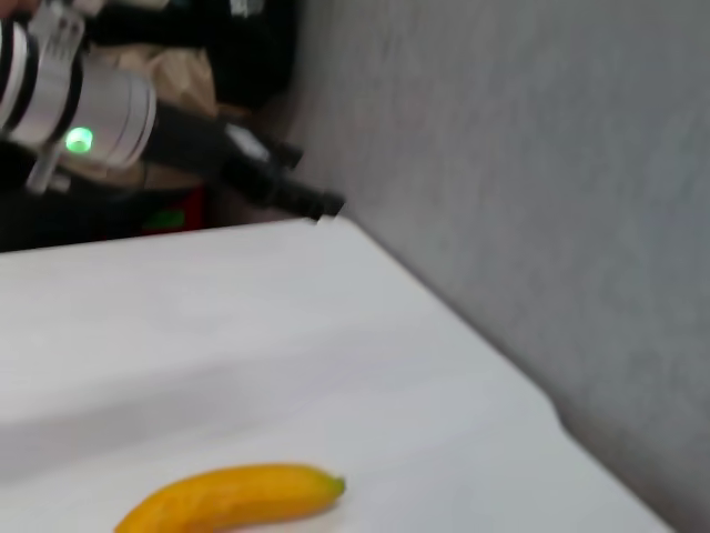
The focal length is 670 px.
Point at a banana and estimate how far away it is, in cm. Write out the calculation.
Location: (234, 498)
Endpoints: (124, 516), (344, 479)
Apparent size = sqrt((344 - 124)^2 + (516 - 479)^2) = 223 px
Real size: about 15.8 cm
Depth = focal length * real size / apparent size = 670 * 15.8 / 223 = 47.5 cm
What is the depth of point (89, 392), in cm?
56.1
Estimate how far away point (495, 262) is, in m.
0.75
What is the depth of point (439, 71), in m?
0.78
